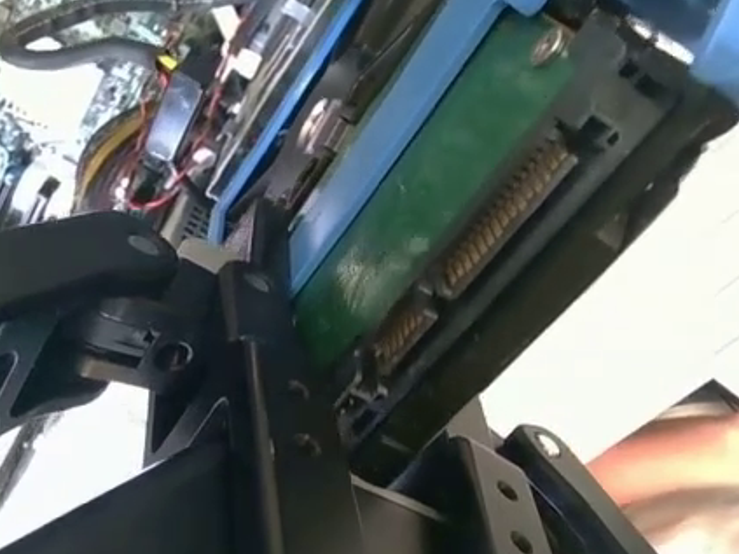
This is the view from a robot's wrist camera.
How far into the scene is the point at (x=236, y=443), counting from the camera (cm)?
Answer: 8.3 cm from the camera.
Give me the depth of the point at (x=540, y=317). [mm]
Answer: It's roughly 102 mm from the lens.
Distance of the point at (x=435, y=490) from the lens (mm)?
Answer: That's 105 mm.
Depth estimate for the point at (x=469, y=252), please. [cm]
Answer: The depth is 10.3 cm.
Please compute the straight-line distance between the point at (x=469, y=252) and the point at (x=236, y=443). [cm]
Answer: It's about 4.3 cm.
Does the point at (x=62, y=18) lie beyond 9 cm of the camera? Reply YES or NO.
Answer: YES.
